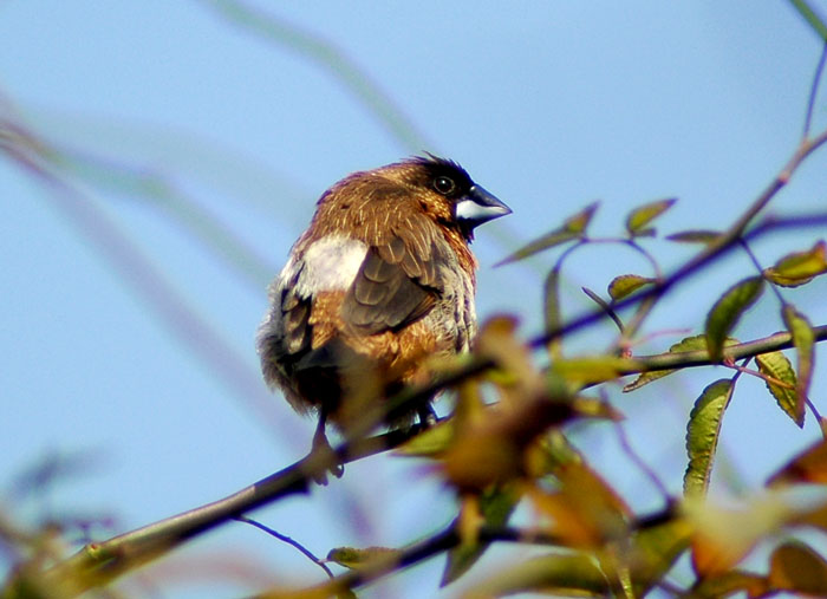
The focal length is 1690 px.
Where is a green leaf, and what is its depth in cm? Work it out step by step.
Position in the image: (674, 349)
Edge pixels: (623, 390), (730, 337)
Size in the image = sqrt((730 - 623)**2 + (390 - 337)**2) = 119 px
Real size ~ 3.4 cm
Depth = focal length * real size / size in the image = 1690 * 3.4 / 119 = 48.3 cm
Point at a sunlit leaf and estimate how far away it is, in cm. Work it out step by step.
Position in the image: (704, 435)
Edge pixels: (691, 494), (717, 381)
Size in the image = sqrt((717 - 691)**2 + (494 - 381)**2) = 116 px
Real size ~ 3.1 cm
Depth = focal length * real size / size in the image = 1690 * 3.1 / 116 = 45.2 cm
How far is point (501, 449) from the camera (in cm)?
31.2
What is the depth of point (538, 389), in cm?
31.1
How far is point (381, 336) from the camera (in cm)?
71.1
